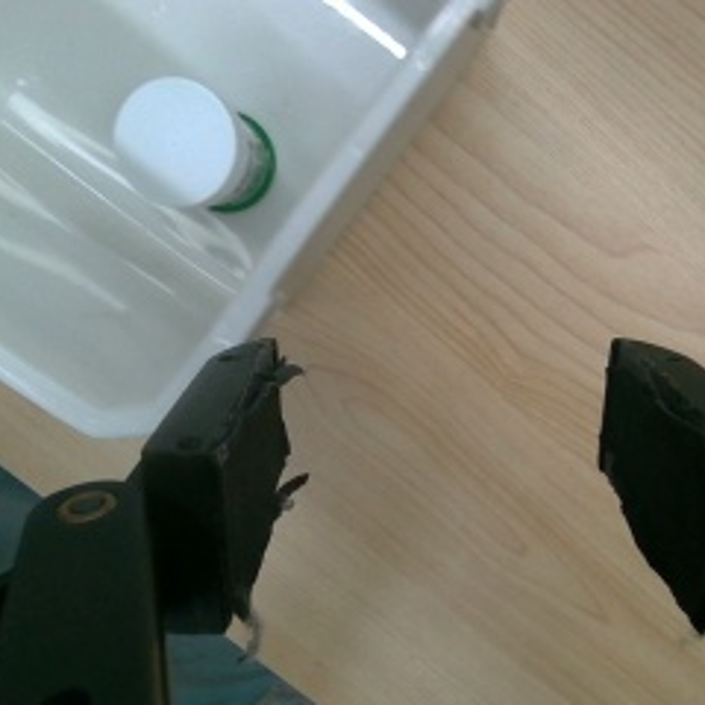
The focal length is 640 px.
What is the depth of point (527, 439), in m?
0.272
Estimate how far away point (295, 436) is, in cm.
27.8
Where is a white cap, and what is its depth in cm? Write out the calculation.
Pixel: (180, 139)
Opposite edges: (130, 95), (228, 193)
Size in the image = √((228 - 130)² + (193 - 95)²) = 139 px
Real size ≈ 4.2 cm
Distance = focal length · real size / size in the image = 640 · 4.2 / 139 = 19.3 cm
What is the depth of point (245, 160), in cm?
21.1
